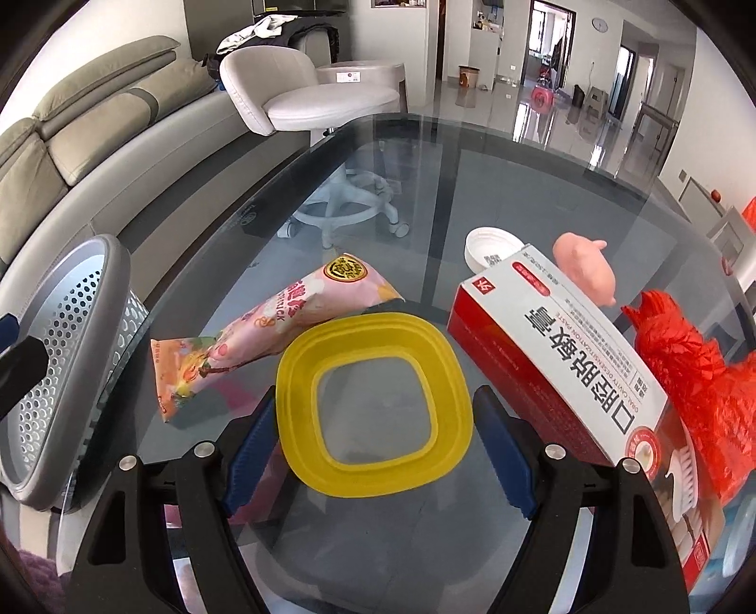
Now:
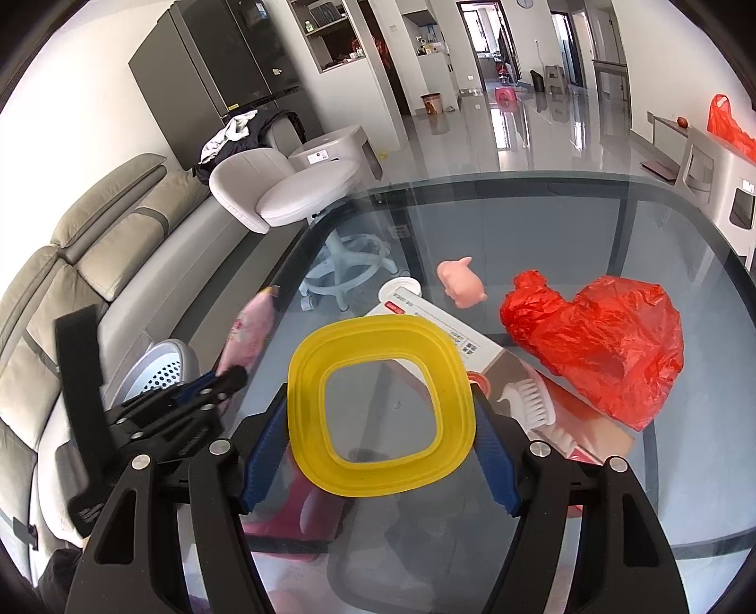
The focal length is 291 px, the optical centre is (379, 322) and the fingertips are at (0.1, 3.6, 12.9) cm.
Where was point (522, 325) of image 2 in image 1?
[671, 365]
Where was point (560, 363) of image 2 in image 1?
[718, 434]
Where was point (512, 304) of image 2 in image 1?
[669, 334]
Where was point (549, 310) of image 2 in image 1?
[714, 362]
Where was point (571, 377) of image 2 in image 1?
[719, 451]
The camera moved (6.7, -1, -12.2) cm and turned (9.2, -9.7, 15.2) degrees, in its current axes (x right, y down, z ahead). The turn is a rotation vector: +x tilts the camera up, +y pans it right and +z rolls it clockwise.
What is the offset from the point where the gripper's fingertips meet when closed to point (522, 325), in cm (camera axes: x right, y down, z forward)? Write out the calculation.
Same point in image 1: (671, 365)
Lens distortion: too large to triangulate
Depth by eye ≈ 17.9 cm
Right of the camera ≈ 9.6 cm
Down from the camera ≈ 0.2 cm
Offset = (right, down, depth) - fingertips = (9.6, 0.2, 17.9) - (0.1, 3.6, 12.9) = (9.5, -3.4, 5.0) cm
Between the fingers? no
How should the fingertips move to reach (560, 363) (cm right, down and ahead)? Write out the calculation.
Same point in image 1: (718, 434)
Lens distortion: too large to triangulate
Depth by eye ≈ 13.4 cm
Right of the camera ≈ 9.8 cm
Down from the camera ≈ 2.2 cm
Offset = (right, down, depth) - fingertips = (9.8, 2.2, 13.4) - (0.1, 3.6, 12.9) = (9.7, -1.4, 0.5) cm
Between the fingers? no
